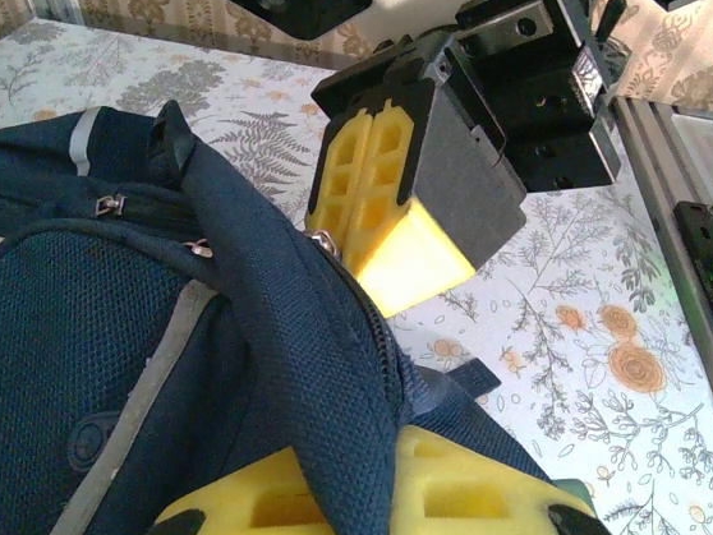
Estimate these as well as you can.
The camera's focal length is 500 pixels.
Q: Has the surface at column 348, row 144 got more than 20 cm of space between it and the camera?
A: no
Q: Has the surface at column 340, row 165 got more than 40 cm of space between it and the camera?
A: no
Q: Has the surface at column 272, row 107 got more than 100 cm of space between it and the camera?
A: no
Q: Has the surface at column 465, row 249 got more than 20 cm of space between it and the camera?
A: no
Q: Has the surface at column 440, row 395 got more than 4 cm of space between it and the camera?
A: yes
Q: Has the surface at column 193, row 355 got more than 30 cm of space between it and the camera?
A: no
